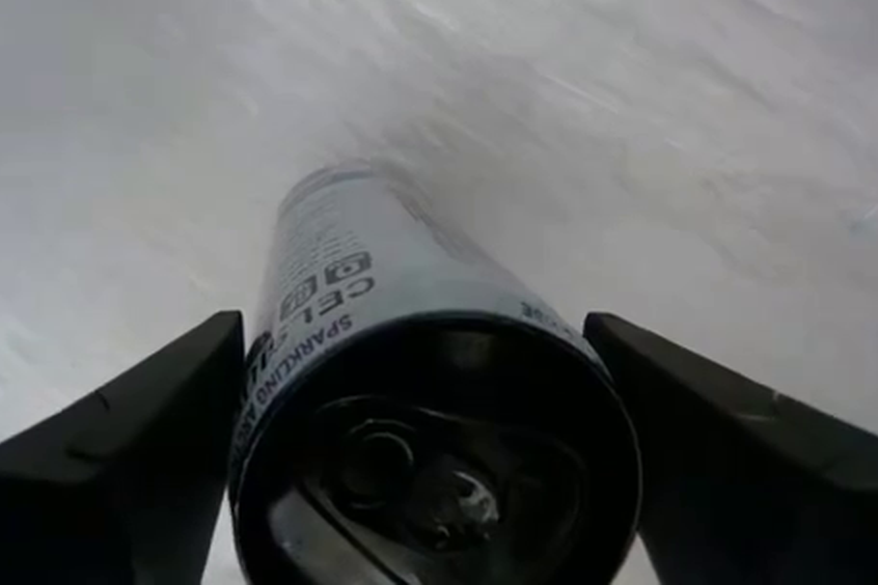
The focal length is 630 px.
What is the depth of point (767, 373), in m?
0.221
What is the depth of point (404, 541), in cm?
8.4
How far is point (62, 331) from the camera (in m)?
0.276
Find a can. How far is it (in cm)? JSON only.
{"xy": [437, 466], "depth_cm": 8.3}
